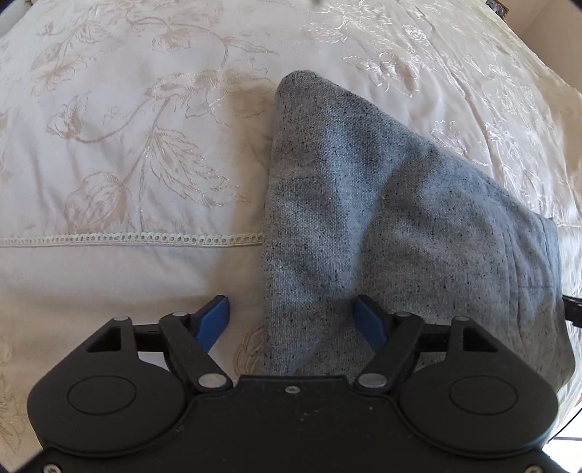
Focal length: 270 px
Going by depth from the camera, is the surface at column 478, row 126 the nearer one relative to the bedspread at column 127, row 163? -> no
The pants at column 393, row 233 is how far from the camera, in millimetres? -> 160 mm
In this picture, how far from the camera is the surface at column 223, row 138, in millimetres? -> 175 mm
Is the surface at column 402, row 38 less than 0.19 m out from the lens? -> no
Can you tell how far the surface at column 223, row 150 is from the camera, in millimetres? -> 173 mm
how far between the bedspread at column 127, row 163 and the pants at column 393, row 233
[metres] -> 0.179 m
